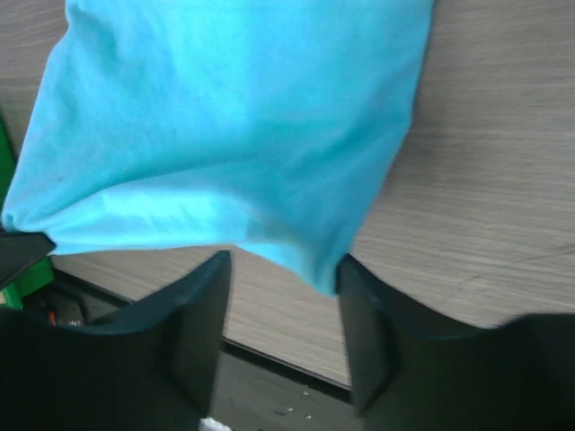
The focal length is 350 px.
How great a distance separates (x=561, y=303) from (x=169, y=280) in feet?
1.003

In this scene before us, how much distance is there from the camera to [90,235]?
0.209 m

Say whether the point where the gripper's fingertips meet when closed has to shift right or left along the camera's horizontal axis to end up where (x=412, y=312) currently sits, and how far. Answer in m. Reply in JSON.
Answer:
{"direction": "right", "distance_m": 0.032}

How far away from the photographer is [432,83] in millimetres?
172

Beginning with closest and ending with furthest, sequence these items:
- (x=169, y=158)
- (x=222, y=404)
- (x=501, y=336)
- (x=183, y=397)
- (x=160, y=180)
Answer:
(x=501, y=336) < (x=183, y=397) < (x=160, y=180) < (x=169, y=158) < (x=222, y=404)

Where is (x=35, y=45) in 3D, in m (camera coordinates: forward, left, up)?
(0.312, 0.227, 0.152)

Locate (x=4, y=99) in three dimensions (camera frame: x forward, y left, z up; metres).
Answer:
(0.370, 0.303, 0.123)

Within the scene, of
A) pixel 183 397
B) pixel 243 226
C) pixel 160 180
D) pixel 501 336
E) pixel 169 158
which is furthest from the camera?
pixel 169 158

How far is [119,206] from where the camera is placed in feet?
0.638

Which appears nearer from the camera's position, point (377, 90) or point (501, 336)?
point (501, 336)

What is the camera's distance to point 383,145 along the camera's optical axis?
17.7 cm

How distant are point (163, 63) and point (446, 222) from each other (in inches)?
7.69

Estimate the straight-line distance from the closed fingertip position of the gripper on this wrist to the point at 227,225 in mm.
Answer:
34

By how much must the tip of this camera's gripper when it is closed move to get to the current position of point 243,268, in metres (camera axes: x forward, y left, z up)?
(0.136, 0.034, -0.025)

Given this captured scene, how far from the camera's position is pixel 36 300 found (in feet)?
1.525

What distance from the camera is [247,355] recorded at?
32.5 centimetres

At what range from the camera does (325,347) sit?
27.5cm

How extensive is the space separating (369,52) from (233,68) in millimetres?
77

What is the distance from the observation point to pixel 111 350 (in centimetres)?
4.9

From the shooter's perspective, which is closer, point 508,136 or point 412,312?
point 412,312

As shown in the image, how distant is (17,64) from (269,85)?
0.972 feet

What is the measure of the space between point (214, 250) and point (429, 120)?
195 millimetres

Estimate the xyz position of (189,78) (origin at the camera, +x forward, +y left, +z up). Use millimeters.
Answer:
(215, 61, 84)

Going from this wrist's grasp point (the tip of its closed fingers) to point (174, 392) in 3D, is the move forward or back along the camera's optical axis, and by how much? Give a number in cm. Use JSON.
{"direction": "back", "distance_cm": 7.5}

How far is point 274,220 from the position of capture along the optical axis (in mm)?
155

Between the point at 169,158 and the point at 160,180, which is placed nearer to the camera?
the point at 160,180

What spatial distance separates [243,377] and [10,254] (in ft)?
0.735
